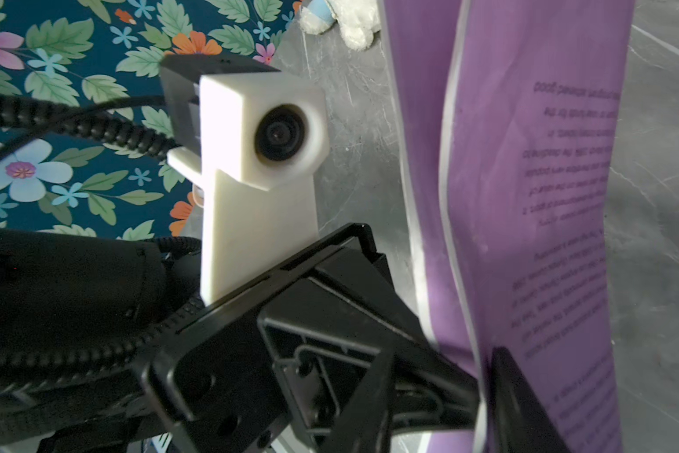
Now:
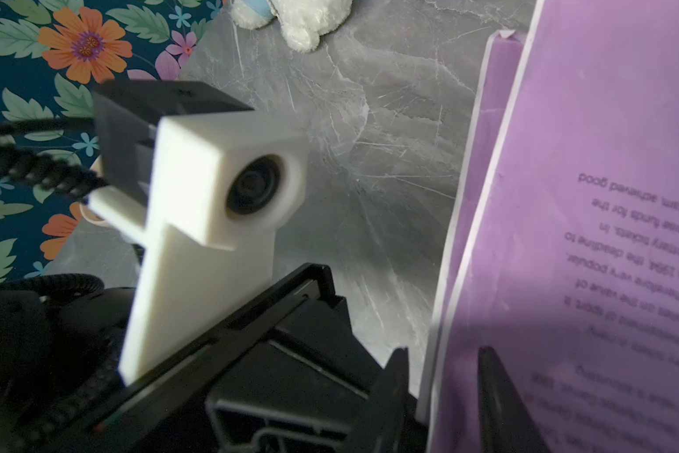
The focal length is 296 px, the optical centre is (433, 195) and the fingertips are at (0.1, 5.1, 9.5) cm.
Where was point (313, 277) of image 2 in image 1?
[355, 234]
